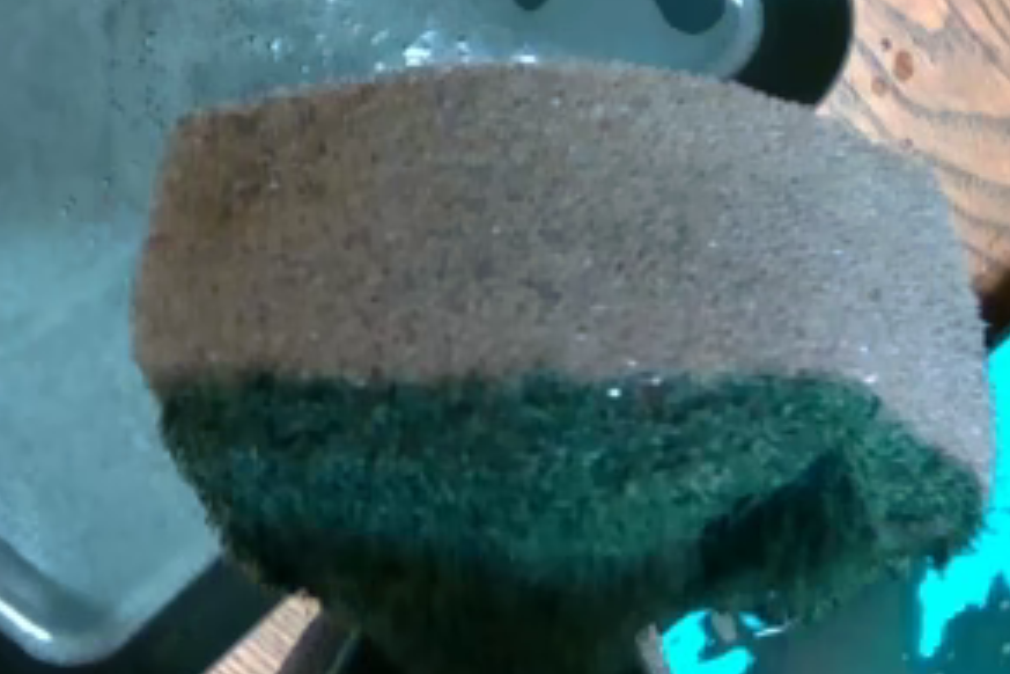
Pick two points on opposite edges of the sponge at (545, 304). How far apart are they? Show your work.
True size ≈ 3.8 cm
Edge pixels: (413, 74), (719, 607)
Size in the image = sqrt((719 - 413)^2 + (607 - 74)^2) = 615 px
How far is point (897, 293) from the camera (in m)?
0.070
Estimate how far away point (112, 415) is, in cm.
28.3
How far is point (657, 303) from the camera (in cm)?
6.3
